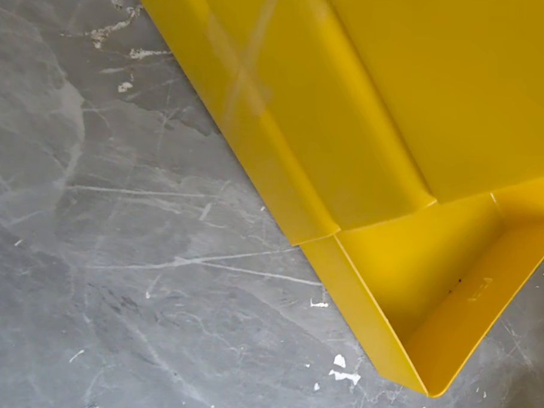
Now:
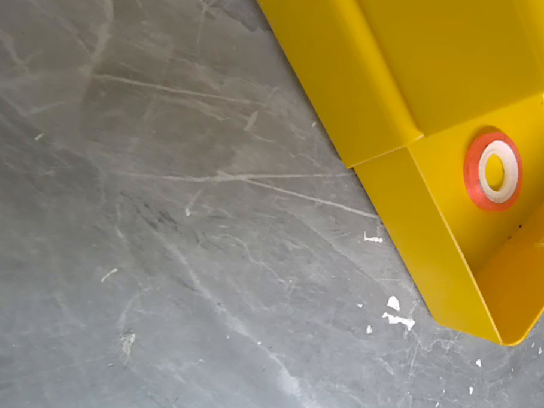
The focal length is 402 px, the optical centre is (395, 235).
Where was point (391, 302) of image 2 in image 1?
[337, 360]
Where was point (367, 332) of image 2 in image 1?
[315, 389]
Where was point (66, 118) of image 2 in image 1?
[42, 225]
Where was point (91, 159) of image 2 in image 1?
[63, 257]
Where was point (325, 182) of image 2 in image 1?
[273, 258]
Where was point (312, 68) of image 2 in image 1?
[255, 168]
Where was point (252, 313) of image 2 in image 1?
[206, 380]
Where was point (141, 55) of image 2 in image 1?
[108, 166]
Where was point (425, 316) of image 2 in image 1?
[370, 371]
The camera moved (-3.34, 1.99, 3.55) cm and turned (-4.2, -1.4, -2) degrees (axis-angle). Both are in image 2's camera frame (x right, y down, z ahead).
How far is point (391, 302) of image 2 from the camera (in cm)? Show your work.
Same point in image 1: (337, 360)
Lens distortion: small, but non-square pixels can throw off triangulation
Depth by eye ~ 24.8 cm
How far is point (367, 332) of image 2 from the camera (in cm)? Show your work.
Same point in image 1: (315, 389)
Lens distortion: small, but non-square pixels can throw off triangulation
Depth by eye ~ 23.9 cm
